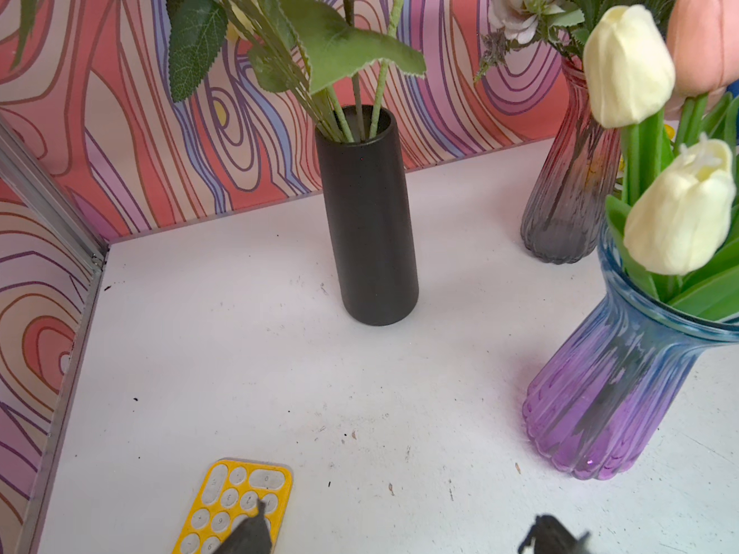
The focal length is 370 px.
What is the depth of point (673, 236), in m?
0.14
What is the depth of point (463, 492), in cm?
34.5
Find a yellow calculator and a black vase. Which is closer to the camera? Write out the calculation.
Yellow calculator: at (243, 483), depth ≈ 35.8 cm
Black vase: at (362, 170), depth ≈ 31.5 cm
Compare the depths: 31.5 < 35.8
Closer to the camera: black vase
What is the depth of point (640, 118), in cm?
16.9
